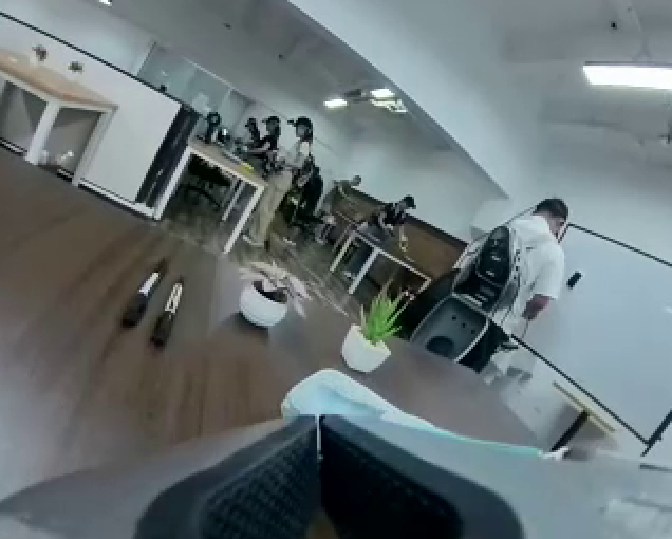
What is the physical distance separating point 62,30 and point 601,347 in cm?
630.5

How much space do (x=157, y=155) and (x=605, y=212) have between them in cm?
405.4

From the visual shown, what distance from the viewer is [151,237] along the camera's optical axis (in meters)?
0.426

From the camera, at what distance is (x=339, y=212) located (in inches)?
211.81

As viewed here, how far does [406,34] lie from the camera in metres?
2.397

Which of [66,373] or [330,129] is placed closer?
[66,373]

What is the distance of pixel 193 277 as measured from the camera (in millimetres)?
404

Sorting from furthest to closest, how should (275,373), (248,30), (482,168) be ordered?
(248,30) → (482,168) → (275,373)

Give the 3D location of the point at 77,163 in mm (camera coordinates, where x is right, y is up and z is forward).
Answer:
(-1922, 778, 1864)

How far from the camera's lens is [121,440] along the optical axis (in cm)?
16.0

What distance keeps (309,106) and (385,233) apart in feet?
7.427

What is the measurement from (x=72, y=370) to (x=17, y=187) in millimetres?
319

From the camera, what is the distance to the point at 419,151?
5.129m

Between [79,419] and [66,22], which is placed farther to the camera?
[66,22]

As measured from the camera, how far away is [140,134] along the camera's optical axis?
200.2 centimetres

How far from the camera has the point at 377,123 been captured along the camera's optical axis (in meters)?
5.016

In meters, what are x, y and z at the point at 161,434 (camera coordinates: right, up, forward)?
(-0.115, -0.113, 0.183)

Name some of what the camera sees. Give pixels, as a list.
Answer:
- pouch [330, 392]
